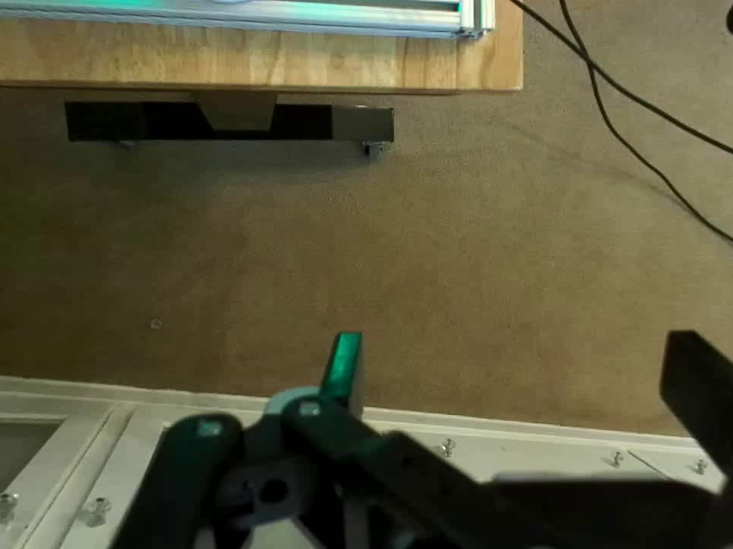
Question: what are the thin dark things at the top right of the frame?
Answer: Those are black cables.

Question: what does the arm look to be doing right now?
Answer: No clear task is visible; the gripper just seems to be hovering above the floor near some white cabinets.

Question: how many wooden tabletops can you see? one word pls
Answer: One

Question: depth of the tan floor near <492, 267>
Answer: About 1.036 meters

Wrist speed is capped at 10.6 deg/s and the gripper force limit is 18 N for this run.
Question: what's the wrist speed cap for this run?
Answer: 10.6 deg/s

